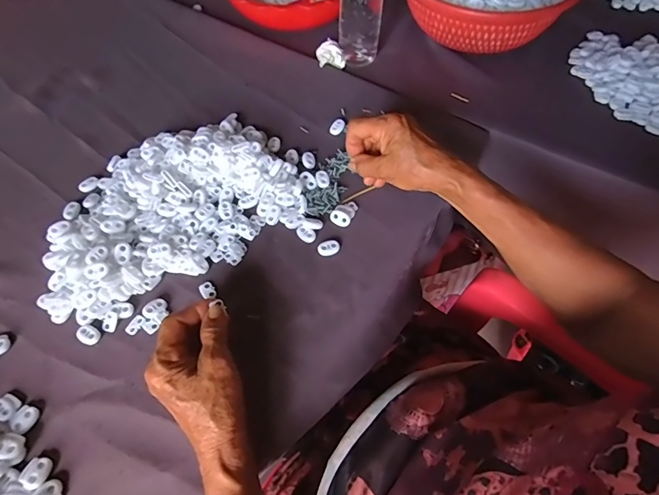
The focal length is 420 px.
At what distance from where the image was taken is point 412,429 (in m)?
0.33

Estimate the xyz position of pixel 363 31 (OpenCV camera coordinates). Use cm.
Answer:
(5.2, -32.6, 64.3)

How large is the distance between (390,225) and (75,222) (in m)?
0.34

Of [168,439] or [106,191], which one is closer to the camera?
[168,439]

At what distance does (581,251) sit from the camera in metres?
0.37

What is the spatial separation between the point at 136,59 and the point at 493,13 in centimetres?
49.7

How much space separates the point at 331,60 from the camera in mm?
616

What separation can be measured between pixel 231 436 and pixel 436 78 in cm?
54.0

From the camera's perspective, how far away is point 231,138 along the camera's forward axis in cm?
50.0

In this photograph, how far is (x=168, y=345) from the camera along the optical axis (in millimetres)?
322

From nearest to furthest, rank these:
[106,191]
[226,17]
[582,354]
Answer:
[582,354] < [106,191] < [226,17]

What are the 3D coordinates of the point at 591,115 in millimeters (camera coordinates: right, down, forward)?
(349, -175, 566)

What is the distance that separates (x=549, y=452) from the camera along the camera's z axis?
0.785ft

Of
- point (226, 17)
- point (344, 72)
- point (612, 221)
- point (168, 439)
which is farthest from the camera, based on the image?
point (226, 17)

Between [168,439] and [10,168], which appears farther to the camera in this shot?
[10,168]

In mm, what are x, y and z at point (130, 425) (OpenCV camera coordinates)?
(-164, 146, 349)

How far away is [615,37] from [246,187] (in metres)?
0.59

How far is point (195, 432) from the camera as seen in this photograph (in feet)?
0.98

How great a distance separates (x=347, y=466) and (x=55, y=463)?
23.1 centimetres

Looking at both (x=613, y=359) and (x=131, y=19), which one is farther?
(x=131, y=19)

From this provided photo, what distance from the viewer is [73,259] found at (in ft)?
1.33

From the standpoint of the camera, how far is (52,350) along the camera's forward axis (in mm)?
384

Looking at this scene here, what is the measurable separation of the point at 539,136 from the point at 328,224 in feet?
1.01
